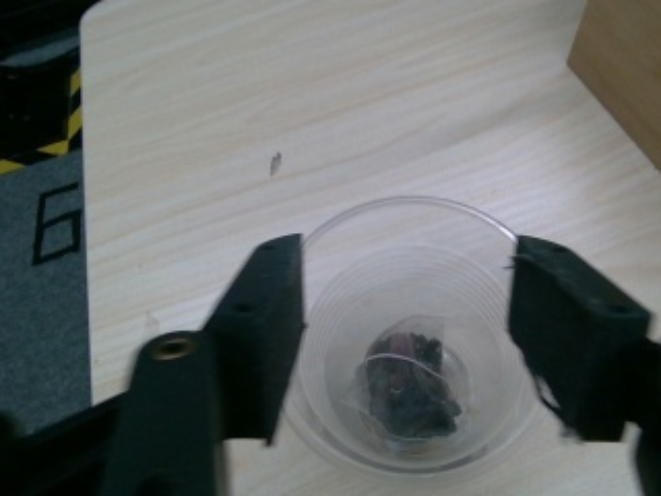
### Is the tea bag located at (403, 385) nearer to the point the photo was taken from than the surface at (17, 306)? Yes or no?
Yes

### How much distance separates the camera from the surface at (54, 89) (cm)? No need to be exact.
It's about 130 cm away.

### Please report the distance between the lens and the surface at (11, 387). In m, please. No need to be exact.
The surface at (11, 387) sits about 0.93 m away.

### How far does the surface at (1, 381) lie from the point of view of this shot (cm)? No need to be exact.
That's 94 cm.

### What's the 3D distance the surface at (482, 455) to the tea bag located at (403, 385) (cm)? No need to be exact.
Close to 4 cm.

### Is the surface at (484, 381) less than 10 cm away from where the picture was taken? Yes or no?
No

